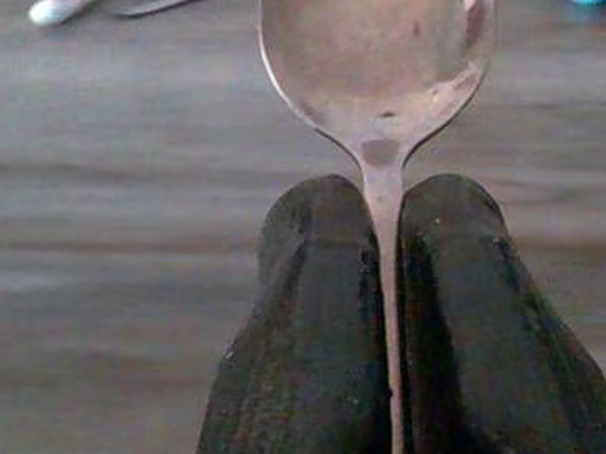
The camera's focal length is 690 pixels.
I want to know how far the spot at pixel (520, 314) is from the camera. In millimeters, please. I'd say 66 mm.
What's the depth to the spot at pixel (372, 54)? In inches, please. Maybe 4.7 in.
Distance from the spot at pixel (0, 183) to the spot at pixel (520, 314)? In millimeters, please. That's roughly 180 mm.
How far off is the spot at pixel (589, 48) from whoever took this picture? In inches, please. Roughly 10.8 in.
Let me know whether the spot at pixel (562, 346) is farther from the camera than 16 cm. no
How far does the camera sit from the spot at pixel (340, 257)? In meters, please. The spot at pixel (340, 257) sits about 0.074 m away.
